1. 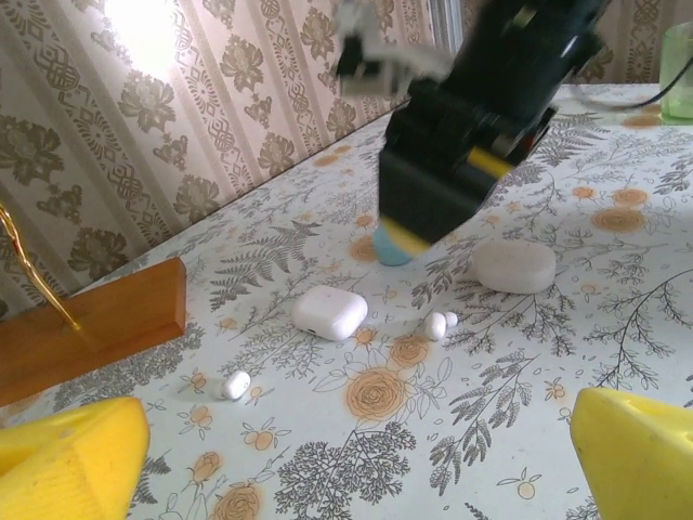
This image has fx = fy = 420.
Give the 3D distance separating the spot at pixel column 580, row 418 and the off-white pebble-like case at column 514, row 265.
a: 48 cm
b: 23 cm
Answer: b: 23 cm
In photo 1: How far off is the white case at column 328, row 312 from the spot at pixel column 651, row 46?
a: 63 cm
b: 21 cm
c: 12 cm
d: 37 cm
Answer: a: 63 cm
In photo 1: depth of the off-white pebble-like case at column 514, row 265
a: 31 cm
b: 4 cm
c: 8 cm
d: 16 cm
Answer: a: 31 cm
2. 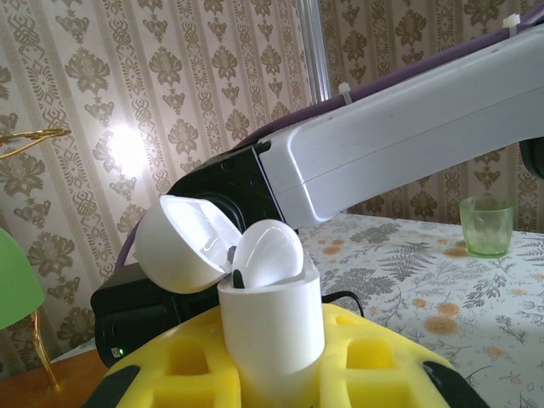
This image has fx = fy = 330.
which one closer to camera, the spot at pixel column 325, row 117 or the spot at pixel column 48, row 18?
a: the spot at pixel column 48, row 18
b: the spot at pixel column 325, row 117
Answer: b: the spot at pixel column 325, row 117
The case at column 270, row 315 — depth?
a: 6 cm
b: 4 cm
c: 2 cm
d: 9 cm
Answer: a: 6 cm
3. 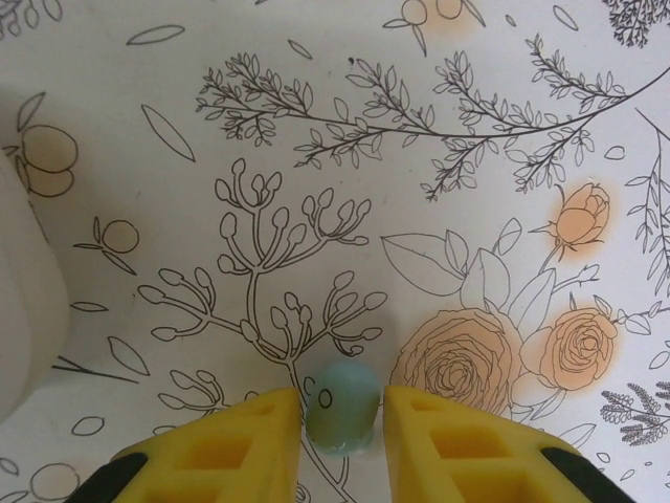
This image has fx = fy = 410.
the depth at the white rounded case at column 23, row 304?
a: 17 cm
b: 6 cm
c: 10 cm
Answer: b: 6 cm
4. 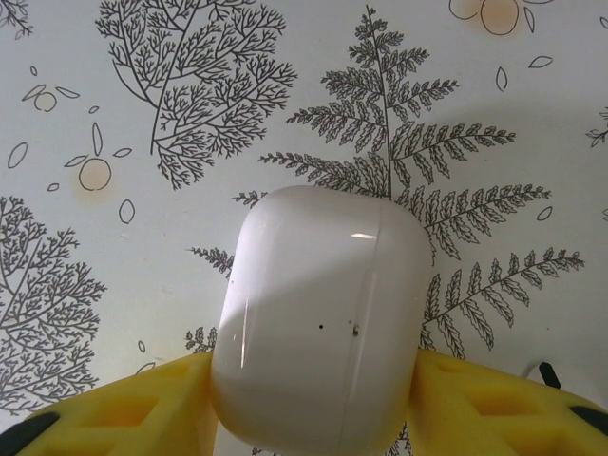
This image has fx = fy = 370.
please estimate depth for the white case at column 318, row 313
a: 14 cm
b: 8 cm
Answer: b: 8 cm
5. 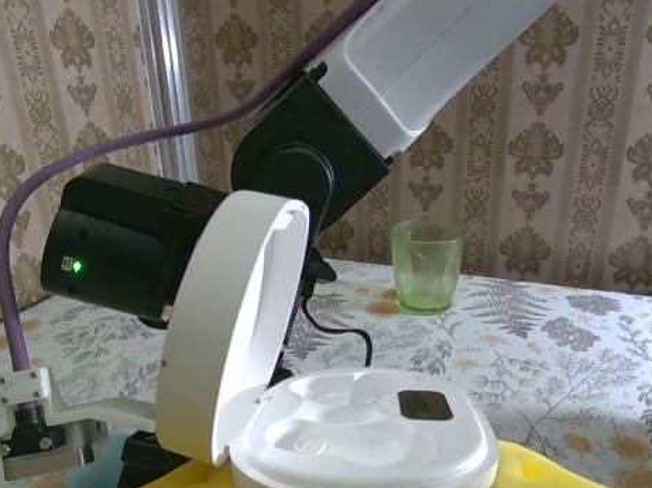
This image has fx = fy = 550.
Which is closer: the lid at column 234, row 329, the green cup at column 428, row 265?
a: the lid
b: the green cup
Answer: a: the lid
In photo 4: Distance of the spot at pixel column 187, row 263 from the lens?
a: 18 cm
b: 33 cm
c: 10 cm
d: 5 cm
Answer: c: 10 cm
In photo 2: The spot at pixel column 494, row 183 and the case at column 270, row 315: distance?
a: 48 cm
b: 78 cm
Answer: b: 78 cm
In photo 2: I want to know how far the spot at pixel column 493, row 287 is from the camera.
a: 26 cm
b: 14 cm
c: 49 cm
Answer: c: 49 cm
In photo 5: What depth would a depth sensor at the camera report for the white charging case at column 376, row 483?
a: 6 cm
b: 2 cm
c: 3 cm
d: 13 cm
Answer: a: 6 cm
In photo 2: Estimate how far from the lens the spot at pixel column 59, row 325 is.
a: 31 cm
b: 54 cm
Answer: b: 54 cm
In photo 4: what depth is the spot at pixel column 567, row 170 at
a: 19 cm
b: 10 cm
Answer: b: 10 cm
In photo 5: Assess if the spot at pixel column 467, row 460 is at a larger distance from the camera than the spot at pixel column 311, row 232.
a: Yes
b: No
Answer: b: No
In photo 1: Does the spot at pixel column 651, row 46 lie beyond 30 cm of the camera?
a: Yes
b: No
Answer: a: Yes
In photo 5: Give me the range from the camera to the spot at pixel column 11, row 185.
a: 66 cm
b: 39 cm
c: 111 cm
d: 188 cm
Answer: a: 66 cm
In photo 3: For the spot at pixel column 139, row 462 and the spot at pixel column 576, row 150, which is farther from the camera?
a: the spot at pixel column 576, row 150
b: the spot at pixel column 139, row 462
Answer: a: the spot at pixel column 576, row 150
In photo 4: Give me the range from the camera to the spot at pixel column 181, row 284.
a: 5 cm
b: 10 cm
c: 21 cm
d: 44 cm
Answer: b: 10 cm
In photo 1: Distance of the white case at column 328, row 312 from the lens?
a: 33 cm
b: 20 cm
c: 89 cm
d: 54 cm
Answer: a: 33 cm
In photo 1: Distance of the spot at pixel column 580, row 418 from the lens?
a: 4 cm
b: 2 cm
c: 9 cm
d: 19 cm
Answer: c: 9 cm
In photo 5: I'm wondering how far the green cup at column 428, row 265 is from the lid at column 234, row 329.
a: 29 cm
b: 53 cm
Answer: b: 53 cm
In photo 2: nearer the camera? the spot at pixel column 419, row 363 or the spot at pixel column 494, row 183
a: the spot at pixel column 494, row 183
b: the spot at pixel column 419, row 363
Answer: b: the spot at pixel column 419, row 363
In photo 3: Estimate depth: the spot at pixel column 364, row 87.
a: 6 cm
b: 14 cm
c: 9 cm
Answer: c: 9 cm
